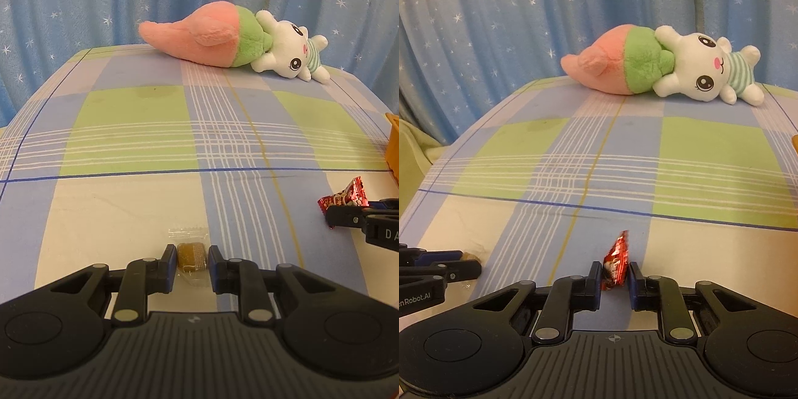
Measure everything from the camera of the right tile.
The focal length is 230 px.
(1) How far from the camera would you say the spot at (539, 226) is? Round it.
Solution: 22 centimetres.
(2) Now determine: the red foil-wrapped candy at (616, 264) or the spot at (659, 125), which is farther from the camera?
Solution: The spot at (659, 125).
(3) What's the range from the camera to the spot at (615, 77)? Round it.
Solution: 32 centimetres.
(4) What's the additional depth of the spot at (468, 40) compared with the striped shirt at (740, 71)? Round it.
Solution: 27 centimetres.
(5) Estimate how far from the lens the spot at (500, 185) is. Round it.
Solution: 28 centimetres.
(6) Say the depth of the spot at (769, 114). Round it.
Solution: 28 centimetres.
